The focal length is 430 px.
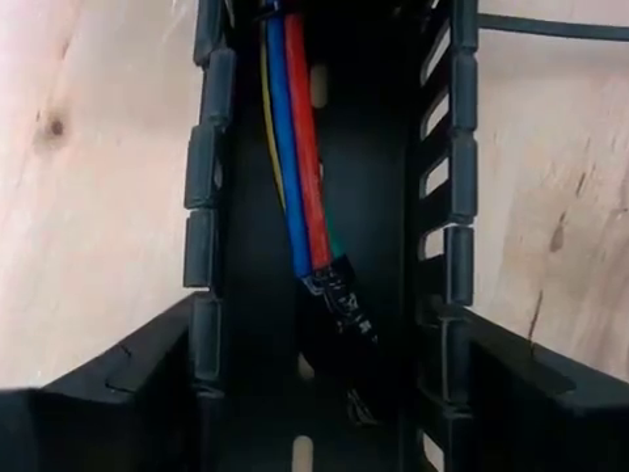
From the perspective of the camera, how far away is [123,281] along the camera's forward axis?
106 millimetres

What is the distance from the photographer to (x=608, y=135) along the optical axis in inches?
4.51

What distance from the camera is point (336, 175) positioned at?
111 millimetres

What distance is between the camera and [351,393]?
0.343 feet

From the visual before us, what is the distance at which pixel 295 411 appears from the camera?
0.104 m

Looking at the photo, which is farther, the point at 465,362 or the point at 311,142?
the point at 311,142

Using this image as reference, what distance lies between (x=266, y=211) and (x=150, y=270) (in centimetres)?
3.4

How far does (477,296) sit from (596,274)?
0.029 m

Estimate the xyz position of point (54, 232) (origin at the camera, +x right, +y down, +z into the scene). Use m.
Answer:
(-0.070, -0.001, 0.107)

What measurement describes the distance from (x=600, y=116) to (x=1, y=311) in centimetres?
16.4

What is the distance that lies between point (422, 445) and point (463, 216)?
5.3 centimetres

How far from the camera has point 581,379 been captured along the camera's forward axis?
66mm

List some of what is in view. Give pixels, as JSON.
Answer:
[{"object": "cables", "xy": [292, 156]}]

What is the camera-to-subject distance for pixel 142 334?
76 millimetres

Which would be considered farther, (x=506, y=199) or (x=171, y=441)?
(x=506, y=199)

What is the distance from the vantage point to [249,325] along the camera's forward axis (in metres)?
0.105

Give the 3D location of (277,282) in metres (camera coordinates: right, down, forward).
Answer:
(-0.010, 0.012, 0.106)

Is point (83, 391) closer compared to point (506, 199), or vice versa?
point (83, 391)
